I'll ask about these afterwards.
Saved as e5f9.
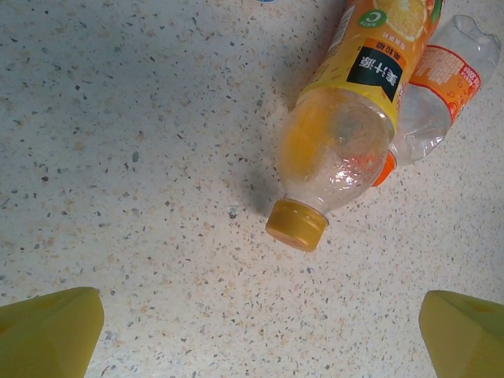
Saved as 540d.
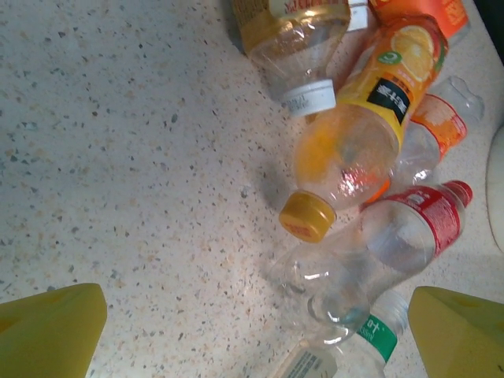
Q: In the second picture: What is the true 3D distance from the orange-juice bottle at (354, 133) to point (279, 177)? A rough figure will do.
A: 59 millimeters or so.
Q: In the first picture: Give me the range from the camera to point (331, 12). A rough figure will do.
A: Roughly 238 millimeters.
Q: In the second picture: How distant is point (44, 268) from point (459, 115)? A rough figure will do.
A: Close to 315 millimeters.
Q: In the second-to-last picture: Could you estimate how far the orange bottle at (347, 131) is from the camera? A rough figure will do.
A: The orange bottle at (347, 131) sits about 168 millimeters away.
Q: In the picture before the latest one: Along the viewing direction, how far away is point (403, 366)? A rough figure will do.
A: It's 274 millimeters away.
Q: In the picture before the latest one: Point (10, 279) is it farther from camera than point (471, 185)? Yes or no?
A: no
